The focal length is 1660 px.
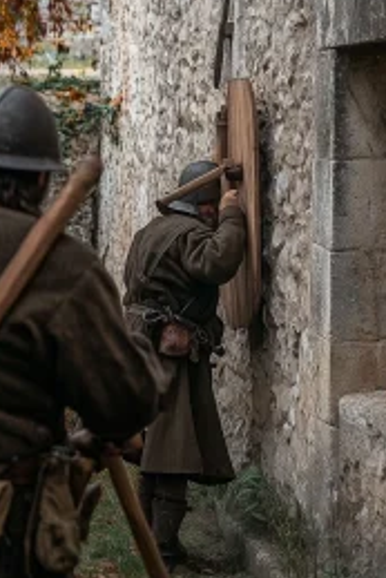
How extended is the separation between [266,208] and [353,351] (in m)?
1.35

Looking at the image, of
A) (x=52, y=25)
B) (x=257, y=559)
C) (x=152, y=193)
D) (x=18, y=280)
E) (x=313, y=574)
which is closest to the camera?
(x=18, y=280)

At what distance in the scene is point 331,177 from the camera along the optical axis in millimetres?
6133

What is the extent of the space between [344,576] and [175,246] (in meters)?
1.82

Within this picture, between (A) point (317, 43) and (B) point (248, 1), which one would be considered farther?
(B) point (248, 1)

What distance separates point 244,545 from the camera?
723 cm

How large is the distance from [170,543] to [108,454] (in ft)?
11.2

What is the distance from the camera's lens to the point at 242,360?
8.05 meters

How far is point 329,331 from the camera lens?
6.24 m

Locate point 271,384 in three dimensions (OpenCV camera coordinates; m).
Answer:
(0.35, 0.43, 7.45)

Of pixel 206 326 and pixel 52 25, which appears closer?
pixel 206 326

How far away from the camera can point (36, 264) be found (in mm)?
3575

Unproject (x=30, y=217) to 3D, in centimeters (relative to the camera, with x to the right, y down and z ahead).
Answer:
(-38, -16, 382)

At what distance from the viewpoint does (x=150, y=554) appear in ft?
13.2

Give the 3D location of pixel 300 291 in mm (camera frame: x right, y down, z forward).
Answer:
(439, 8, 6825)

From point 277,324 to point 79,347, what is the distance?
3697mm

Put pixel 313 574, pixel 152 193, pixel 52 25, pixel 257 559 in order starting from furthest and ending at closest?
1. pixel 52 25
2. pixel 152 193
3. pixel 257 559
4. pixel 313 574

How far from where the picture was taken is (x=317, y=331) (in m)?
6.43

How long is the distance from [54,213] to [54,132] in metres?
0.41

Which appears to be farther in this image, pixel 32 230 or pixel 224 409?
pixel 224 409

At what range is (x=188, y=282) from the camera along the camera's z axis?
23.8 feet

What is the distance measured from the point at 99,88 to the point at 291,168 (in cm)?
710

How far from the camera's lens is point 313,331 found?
6.52 metres
